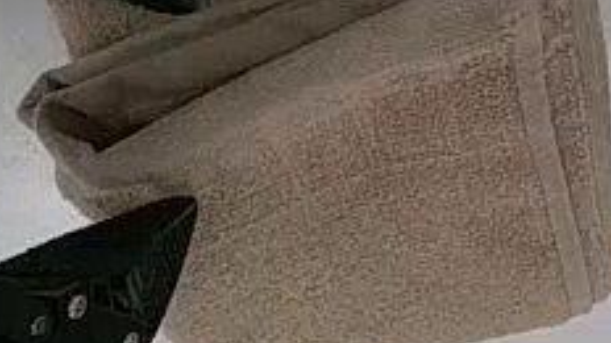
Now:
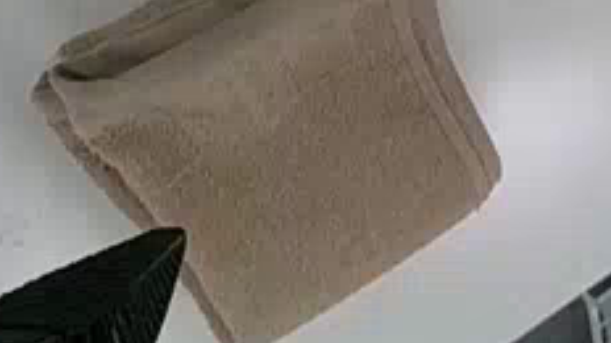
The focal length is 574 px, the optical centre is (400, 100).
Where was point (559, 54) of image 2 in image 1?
out of view
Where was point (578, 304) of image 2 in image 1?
out of view
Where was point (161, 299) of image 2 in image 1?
on the gripper
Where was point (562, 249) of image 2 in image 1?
out of view
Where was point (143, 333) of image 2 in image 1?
on the gripper
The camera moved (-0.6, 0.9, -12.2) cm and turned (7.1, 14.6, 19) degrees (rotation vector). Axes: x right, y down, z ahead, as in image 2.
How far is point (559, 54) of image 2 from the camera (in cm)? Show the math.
In image 1: out of view, so can't triangulate
Depth by eye ~ 41.0 cm
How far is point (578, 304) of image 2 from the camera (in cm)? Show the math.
In image 1: out of view, so can't triangulate
Depth by eye ~ 194.8 cm
